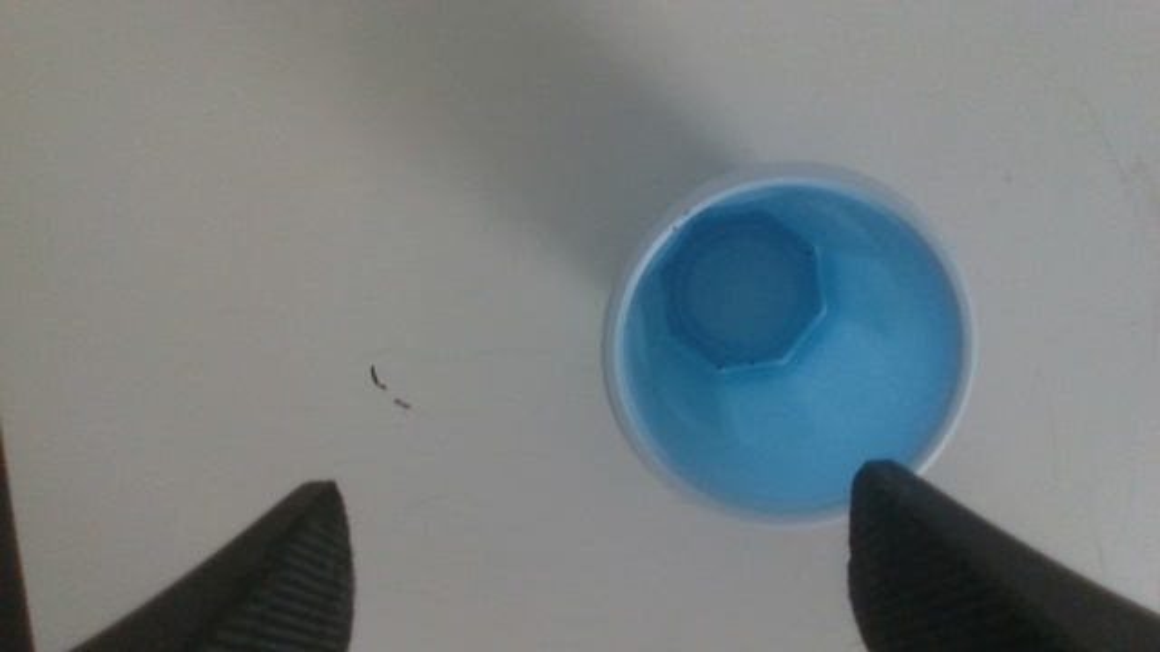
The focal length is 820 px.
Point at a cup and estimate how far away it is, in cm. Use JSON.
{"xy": [789, 345], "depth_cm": 22.9}
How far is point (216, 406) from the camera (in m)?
0.252
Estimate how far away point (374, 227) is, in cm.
24.1
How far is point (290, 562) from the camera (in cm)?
9.7
